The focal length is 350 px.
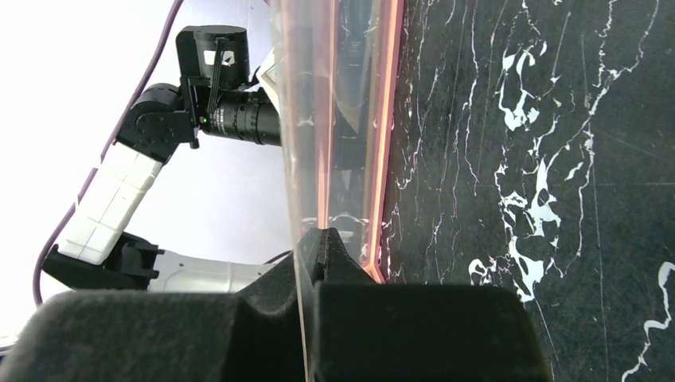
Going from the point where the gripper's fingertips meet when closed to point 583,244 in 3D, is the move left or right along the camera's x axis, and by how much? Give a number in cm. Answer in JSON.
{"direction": "right", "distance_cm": 11.7}

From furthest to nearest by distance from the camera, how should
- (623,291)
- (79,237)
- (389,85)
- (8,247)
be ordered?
(8,247), (79,237), (389,85), (623,291)

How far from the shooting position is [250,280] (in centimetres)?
54.6

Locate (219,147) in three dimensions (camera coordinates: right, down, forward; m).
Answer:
(-0.268, -0.106, 0.777)

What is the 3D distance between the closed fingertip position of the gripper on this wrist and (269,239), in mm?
787

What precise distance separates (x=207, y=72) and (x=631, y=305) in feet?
1.237

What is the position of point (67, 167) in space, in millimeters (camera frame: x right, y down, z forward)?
(-569, -57, 717)

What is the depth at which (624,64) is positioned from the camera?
12.6cm

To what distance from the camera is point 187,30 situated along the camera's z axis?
33.6 cm

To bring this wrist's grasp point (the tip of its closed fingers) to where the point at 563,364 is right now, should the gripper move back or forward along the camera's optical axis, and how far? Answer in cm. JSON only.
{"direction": "forward", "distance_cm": 2.3}

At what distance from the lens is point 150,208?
800 mm

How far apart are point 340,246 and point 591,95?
120 mm

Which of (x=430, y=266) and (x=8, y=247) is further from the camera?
(x=8, y=247)

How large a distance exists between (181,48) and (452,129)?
275mm

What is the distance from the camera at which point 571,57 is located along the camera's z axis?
0.147 meters

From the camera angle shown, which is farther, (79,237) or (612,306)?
(79,237)

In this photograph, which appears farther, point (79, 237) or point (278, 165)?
point (278, 165)

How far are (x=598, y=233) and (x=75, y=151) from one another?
87.0 centimetres

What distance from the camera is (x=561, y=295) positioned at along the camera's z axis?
0.550 ft

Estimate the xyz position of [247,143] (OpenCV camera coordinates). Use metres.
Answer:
(-0.205, -0.116, 0.786)

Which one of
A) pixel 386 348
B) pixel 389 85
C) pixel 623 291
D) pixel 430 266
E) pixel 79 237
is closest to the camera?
pixel 386 348

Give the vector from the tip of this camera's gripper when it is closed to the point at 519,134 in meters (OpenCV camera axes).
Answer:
(0.104, -0.049, 0.033)

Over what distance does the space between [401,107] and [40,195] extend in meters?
0.807

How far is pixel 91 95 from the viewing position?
2.203ft

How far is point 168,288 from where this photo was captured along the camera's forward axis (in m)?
0.485

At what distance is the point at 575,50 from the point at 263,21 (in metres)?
0.653

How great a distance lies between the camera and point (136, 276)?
0.467 m
